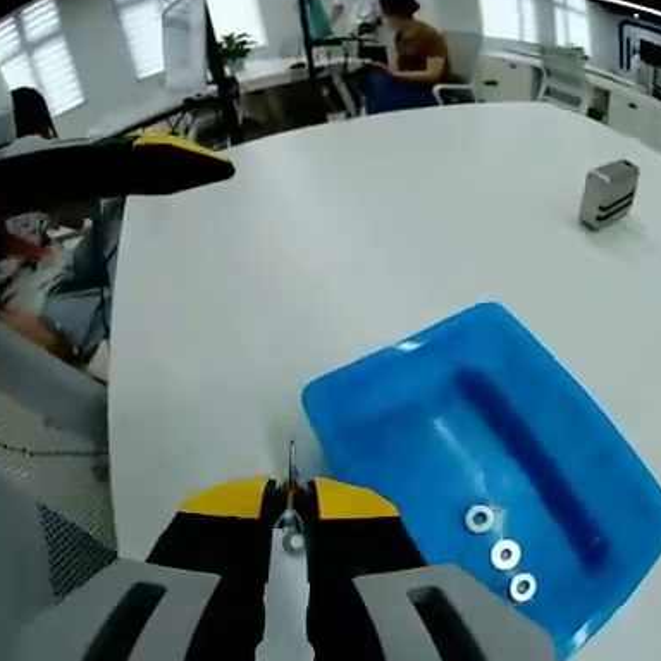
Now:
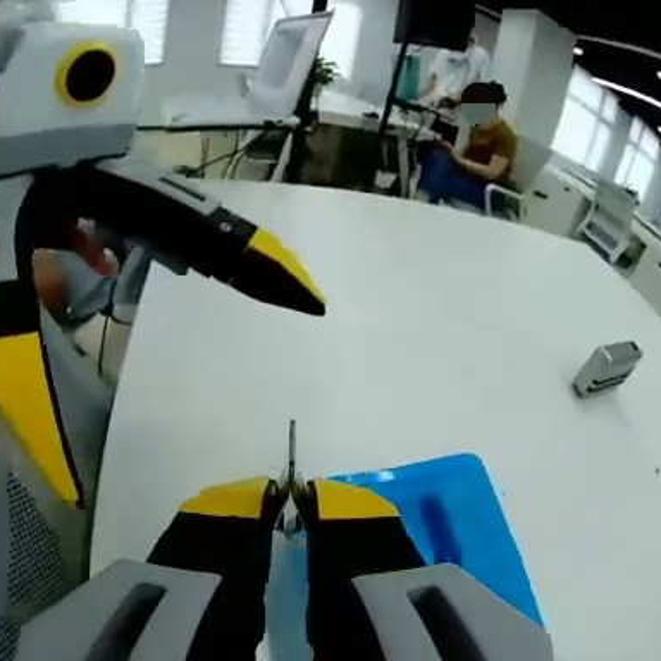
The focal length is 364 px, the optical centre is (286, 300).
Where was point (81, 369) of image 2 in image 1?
[69, 376]
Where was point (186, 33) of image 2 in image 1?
[96, 66]
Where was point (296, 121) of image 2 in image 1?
[215, 88]
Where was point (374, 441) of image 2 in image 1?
[382, 336]
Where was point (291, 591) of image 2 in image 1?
hidden
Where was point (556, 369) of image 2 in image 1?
[555, 212]
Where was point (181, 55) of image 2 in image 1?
[100, 87]
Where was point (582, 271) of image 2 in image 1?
[547, 121]
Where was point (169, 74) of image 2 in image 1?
[96, 107]
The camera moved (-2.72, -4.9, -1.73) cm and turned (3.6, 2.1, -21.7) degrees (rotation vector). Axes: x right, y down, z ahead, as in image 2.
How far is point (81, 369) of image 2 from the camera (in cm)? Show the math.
In image 1: (69, 376)
Lens distortion: too large to triangulate
Depth ≈ 23.6 cm
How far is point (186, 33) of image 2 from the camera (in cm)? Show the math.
In image 1: (96, 66)
Lens distortion: too large to triangulate
Depth ≈ 290.3 cm
